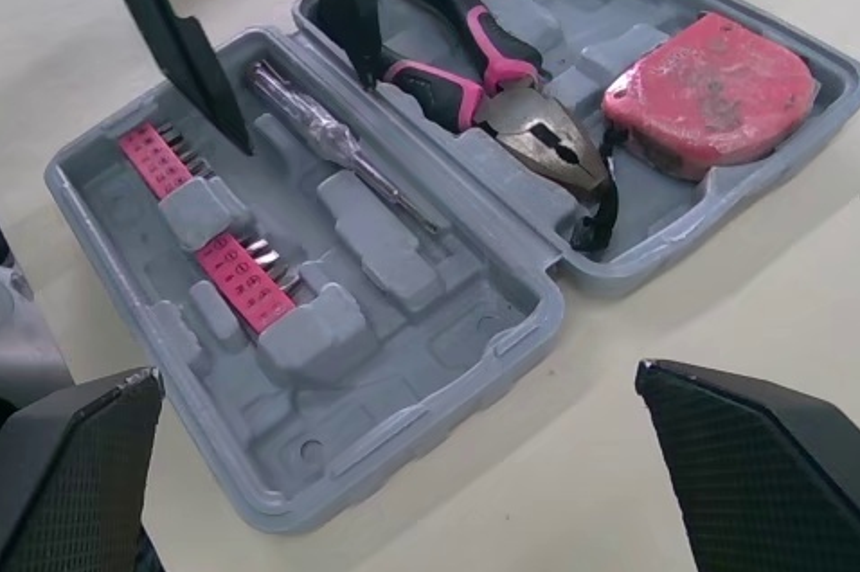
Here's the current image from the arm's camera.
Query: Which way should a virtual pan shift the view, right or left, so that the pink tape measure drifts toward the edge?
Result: left
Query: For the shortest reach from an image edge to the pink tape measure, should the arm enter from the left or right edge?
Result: right
